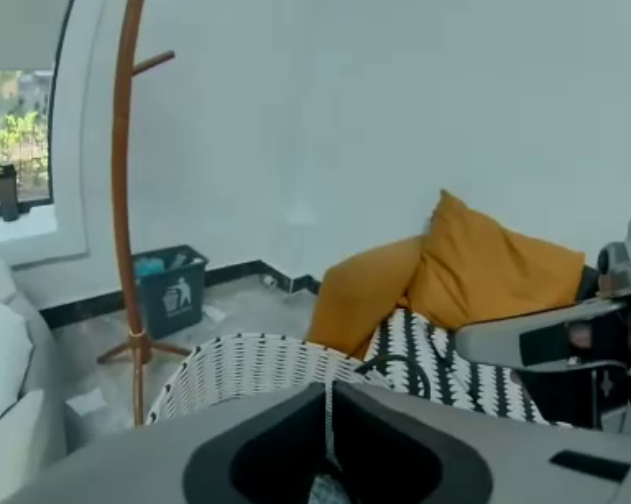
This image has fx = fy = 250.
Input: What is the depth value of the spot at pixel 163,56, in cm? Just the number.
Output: 36.6
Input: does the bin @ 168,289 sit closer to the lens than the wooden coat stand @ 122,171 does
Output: No.
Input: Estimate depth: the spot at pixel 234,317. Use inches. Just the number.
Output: 39.9
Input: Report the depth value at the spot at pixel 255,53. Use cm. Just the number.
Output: 86.9
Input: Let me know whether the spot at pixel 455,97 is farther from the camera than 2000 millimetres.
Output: No.
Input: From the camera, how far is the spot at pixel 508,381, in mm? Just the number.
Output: 445
